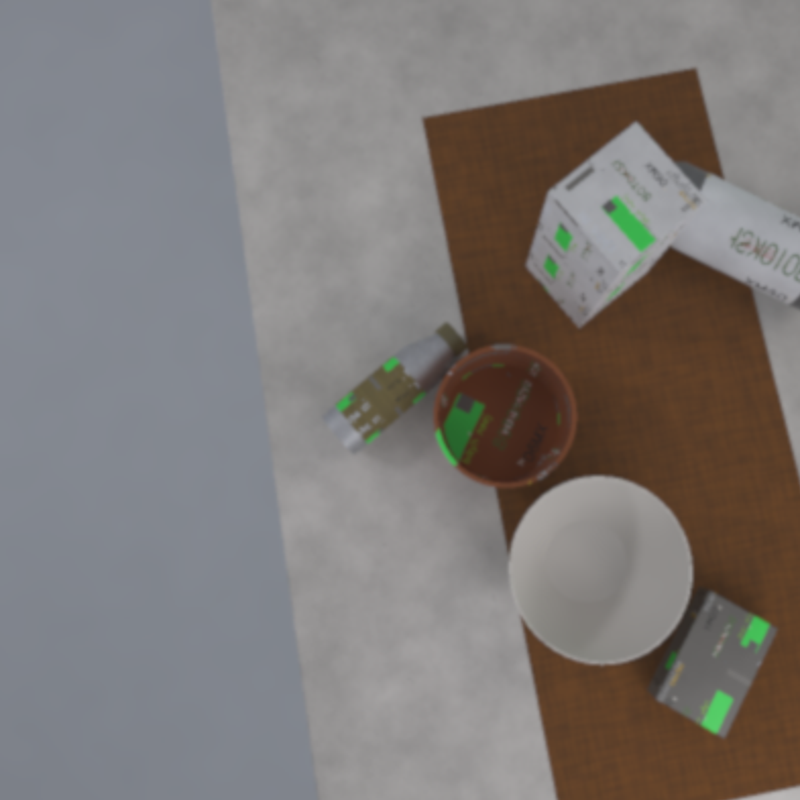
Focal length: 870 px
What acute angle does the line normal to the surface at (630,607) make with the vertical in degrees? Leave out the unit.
55

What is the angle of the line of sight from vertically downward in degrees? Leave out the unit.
7

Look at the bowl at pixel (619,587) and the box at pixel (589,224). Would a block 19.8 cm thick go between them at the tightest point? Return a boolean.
False

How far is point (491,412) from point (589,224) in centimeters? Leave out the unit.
23.0

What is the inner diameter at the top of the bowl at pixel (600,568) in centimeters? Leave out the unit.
13.8

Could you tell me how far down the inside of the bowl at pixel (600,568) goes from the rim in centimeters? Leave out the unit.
7.3

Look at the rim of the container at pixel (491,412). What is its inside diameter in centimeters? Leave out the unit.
10.8

